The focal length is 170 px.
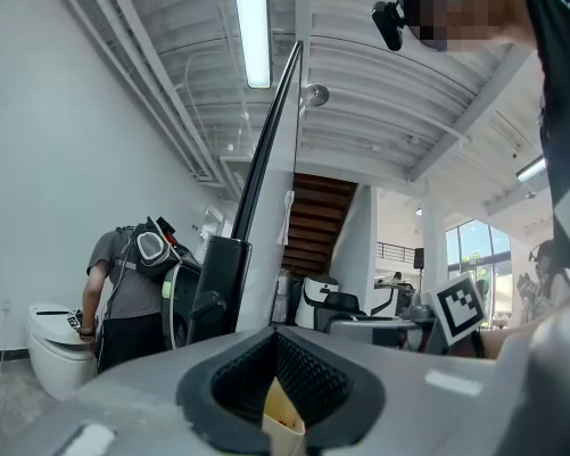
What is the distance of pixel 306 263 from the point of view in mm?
3412

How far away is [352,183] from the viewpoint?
2.47 metres

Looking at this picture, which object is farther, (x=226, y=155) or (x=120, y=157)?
(x=226, y=155)

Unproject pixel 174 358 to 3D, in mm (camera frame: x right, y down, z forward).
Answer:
(-46, 56, 52)

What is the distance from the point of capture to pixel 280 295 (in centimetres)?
239.7

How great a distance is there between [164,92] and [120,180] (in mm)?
1001

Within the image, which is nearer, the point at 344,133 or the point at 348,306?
the point at 348,306

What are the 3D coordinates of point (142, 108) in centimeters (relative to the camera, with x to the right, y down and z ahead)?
(-150.9, -135.1, 131.2)

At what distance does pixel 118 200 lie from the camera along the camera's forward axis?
130.3 centimetres

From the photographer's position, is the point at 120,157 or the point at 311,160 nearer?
the point at 120,157

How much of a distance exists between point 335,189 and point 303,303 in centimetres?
177.3

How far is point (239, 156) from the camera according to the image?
7.267 ft

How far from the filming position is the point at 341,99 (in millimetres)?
1477

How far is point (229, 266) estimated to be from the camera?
0.13 meters

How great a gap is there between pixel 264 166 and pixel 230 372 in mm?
189

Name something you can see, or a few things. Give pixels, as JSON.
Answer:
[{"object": "person", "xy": [126, 297]}]

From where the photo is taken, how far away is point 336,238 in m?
3.11

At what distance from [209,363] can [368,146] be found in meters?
2.40
